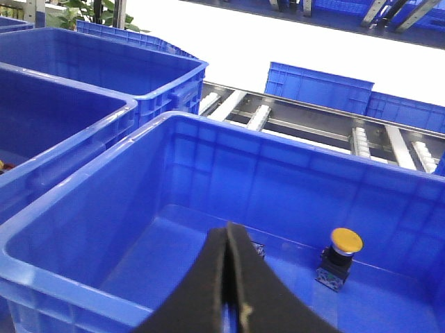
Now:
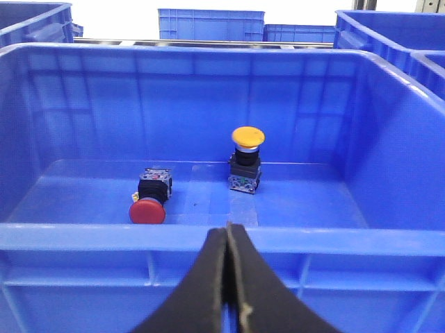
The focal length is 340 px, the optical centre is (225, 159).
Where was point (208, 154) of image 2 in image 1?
[299, 236]
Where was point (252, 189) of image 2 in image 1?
[337, 287]
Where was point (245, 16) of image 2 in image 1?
[353, 84]
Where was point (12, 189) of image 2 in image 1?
[137, 227]
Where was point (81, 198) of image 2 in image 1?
[185, 248]
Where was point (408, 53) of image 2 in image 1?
out of view
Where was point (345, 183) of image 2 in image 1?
[432, 308]
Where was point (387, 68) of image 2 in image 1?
out of view
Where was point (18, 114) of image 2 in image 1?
[157, 167]
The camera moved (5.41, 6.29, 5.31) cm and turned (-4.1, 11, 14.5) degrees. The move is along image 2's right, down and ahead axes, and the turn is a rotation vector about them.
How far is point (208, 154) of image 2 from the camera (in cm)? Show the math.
In image 1: (299, 236)
Lens distortion: small
Corrected for the turn = (299, 236) rotated by (4.1, -11, -14.5) degrees = (246, 197)
Shift in y = 197 - 154 = 43 px
Pixels from centre = 197 - 159 = 38 px
Depth = (focal length · move down - pixels from centre · move ahead) / shift = (340 · 6.29 - 38 · 5.31) / 43 = (2138.6 - 201.78) / 43 = 1936.82 / 43 = 45.0 cm
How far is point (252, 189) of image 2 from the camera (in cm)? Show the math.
In image 1: (337, 287)
Lens distortion: small
Corrected for the turn = (337, 287) rotated by (4.1, -11, -14.5) degrees = (290, 233)
Shift in y = 233 - 189 = 44 px
Pixels from centre = 233 - 159 = 74 px
Depth = (focal length · move down - pixels from centre · move ahead) / shift = (340 · 6.29 - 74 · 5.31) / 44 = (2138.6 - 392.94) / 44 = 1745.66 / 44 = 39.7 cm
